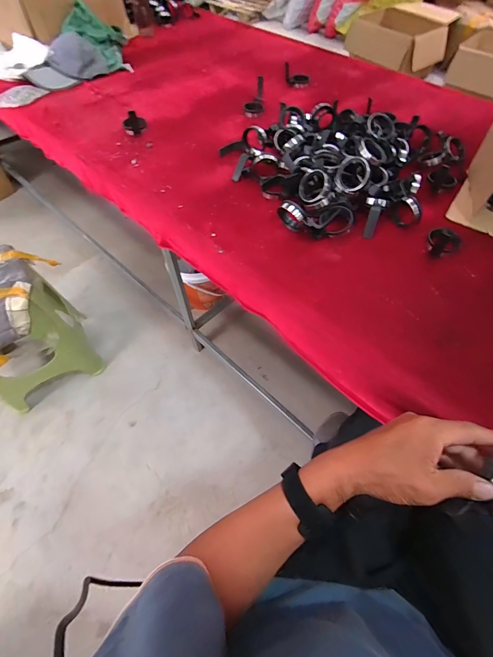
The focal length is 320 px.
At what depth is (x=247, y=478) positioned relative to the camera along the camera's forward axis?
1036mm

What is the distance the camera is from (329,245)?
675 millimetres

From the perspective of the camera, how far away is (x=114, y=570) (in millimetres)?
932

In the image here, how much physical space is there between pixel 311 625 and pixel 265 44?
1.710 meters

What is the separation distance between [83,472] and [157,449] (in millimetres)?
237

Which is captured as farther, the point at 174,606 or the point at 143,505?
the point at 143,505

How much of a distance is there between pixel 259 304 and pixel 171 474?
0.702m

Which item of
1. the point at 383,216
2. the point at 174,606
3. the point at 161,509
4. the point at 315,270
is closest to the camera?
the point at 174,606

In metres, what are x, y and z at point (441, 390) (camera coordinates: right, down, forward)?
(0.311, 0.098, 0.499)

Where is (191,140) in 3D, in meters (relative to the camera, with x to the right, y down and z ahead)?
(-0.149, -0.525, 0.877)

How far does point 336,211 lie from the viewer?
2.155ft

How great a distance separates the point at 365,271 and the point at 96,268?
1.246 meters

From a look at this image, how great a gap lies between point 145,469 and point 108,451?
14.2cm

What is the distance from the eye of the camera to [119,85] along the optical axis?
1.059 meters

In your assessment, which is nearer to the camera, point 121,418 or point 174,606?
point 174,606

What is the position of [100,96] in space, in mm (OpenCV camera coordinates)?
(-466, -746, 1019)

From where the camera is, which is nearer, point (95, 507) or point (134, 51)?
point (95, 507)

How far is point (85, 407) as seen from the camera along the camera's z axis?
3.860 ft

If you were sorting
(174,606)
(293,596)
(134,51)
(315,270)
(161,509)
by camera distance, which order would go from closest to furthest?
(174,606) < (293,596) < (315,270) < (161,509) < (134,51)

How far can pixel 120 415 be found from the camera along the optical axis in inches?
45.75

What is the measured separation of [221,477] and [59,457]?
538mm

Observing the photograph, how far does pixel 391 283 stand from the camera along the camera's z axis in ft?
1.993

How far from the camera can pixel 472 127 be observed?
893 mm
